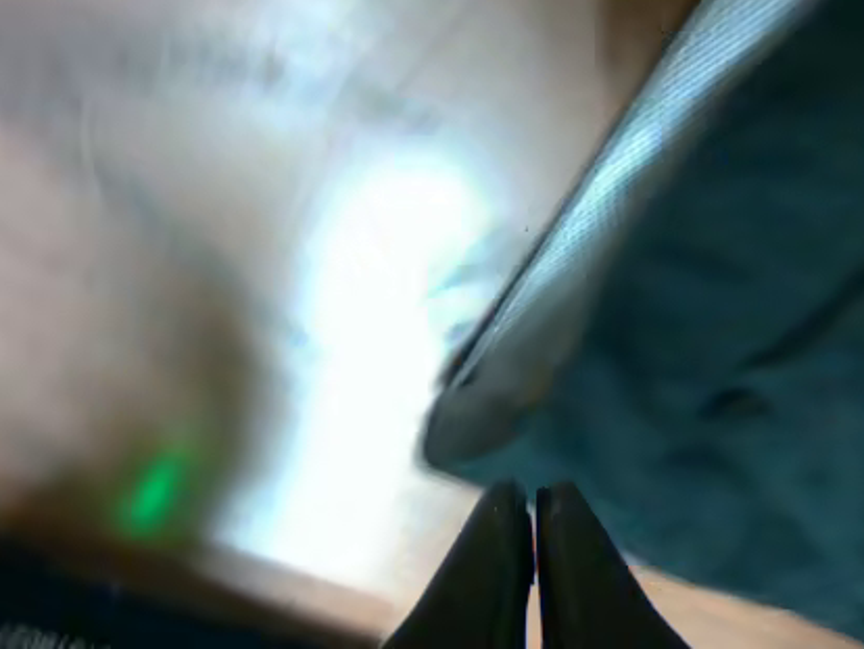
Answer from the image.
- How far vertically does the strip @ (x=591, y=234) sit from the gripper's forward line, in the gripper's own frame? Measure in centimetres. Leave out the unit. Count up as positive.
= 1.5
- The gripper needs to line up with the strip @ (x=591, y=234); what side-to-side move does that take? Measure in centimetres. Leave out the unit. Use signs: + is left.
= -1.3
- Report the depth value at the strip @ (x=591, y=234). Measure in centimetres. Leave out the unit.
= 14.7
